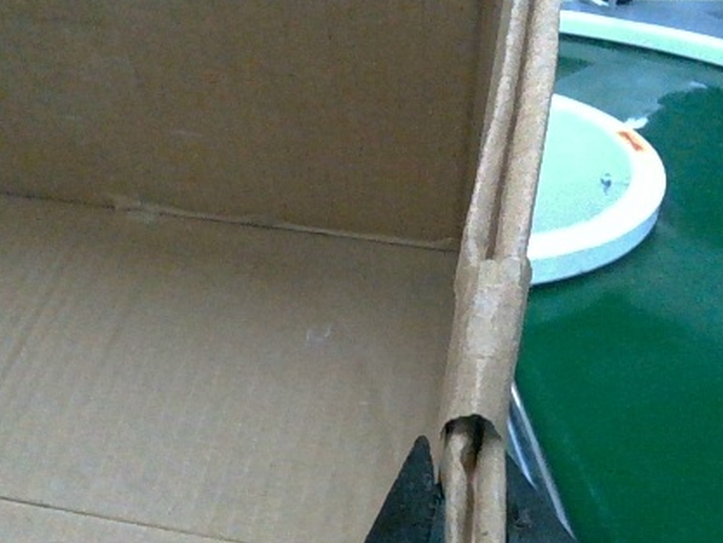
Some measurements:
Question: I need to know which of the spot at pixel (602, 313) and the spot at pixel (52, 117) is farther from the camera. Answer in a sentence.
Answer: When the spot at pixel (602, 313) and the spot at pixel (52, 117) are compared by camera distance, the farther is the spot at pixel (602, 313).

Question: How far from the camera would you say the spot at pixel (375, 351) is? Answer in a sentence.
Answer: The spot at pixel (375, 351) has a depth from the camera of 30.1 cm.

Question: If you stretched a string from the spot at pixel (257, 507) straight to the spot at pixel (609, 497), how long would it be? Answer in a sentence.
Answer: The segment joining the spot at pixel (257, 507) and the spot at pixel (609, 497) has a length of 31.2 cm.

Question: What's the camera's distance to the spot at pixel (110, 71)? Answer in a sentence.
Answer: The spot at pixel (110, 71) is at a depth of 27.8 cm.

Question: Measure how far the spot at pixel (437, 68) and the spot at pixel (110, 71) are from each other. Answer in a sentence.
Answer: In the real scene, the spot at pixel (437, 68) and the spot at pixel (110, 71) are separated by 12.9 cm, point to point.

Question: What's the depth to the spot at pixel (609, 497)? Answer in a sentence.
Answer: The spot at pixel (609, 497) has a depth from the camera of 47.9 cm.

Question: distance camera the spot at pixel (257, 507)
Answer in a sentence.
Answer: The depth of the spot at pixel (257, 507) is 26.3 cm.

